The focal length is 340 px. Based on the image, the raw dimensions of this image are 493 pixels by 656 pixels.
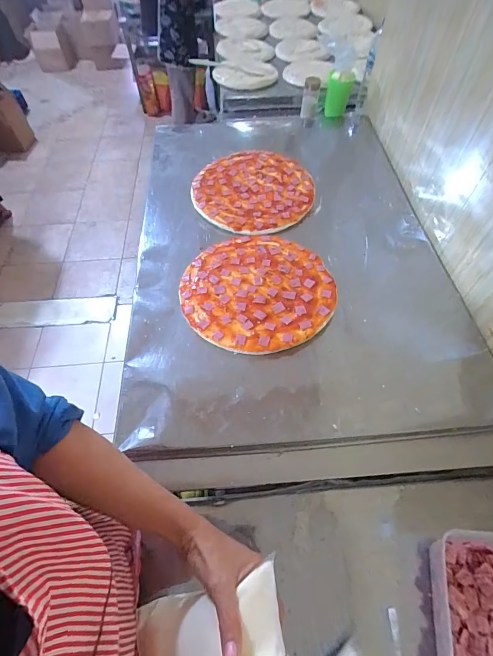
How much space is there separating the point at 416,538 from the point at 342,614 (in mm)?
151

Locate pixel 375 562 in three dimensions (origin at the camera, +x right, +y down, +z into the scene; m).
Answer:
(0.175, 0.317, 0.464)

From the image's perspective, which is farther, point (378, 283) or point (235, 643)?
point (378, 283)

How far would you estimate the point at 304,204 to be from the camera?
78.6cm

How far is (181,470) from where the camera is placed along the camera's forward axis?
0.504 metres

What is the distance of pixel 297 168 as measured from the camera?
83.1cm

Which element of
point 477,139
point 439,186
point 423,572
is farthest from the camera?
point 439,186

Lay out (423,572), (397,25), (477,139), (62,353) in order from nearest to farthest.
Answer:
(423,572)
(477,139)
(397,25)
(62,353)

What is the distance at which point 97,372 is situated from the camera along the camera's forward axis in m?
1.479

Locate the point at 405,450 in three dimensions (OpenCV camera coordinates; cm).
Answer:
(23.8, 18.4, 51.4)

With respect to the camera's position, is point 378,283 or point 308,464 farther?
point 378,283

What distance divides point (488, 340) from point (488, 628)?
0.393m

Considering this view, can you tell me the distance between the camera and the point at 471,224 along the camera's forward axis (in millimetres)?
608

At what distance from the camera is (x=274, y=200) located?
0.789 m

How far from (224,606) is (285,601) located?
18.5cm

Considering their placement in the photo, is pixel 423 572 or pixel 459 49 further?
pixel 459 49

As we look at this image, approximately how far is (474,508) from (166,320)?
578 millimetres

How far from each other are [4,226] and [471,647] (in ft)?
8.446

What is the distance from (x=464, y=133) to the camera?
0.600 m

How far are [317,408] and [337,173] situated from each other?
0.824m

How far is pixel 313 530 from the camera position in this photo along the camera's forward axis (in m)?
0.491

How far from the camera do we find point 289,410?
513 millimetres

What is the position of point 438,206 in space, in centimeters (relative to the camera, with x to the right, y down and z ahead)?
(39.3, -24.8, 70.2)
